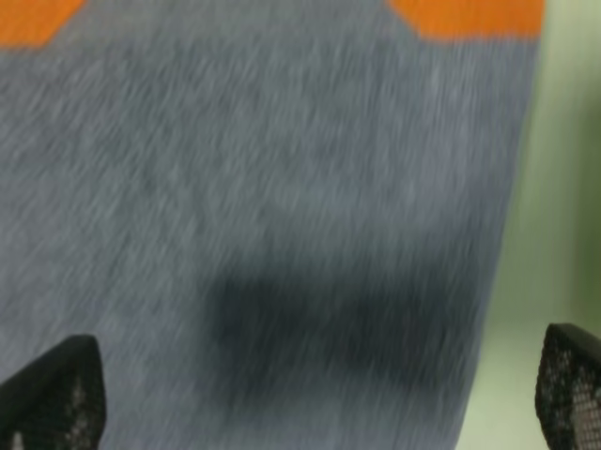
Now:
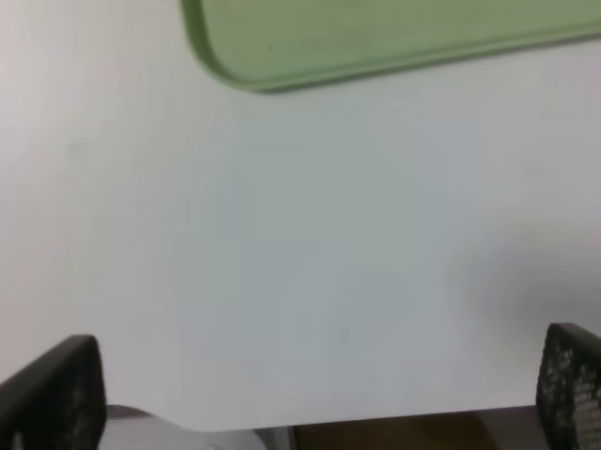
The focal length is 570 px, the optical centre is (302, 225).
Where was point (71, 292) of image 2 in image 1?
out of view
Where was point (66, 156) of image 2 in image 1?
out of view
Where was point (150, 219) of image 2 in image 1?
out of view
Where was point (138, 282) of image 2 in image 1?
out of view
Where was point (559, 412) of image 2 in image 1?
on the gripper
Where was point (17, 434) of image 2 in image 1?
on the gripper
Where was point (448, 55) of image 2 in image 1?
out of view
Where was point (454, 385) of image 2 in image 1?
out of view
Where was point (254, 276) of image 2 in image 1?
out of view
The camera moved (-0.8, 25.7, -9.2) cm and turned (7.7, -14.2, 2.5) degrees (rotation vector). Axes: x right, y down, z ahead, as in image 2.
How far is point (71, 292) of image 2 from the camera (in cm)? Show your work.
Same point in image 1: out of view, so can't triangulate
Estimated depth ≈ 34.1 cm
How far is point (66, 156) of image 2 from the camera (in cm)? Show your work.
Same point in image 1: out of view, so can't triangulate
Estimated depth ≈ 32.6 cm
